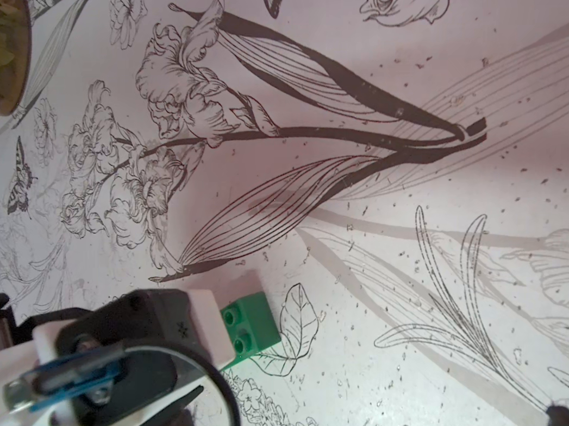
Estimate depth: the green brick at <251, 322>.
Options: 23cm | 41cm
23cm
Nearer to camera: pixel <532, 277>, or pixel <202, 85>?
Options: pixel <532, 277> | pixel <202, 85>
pixel <532, 277>
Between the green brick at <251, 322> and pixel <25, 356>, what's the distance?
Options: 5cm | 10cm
10cm
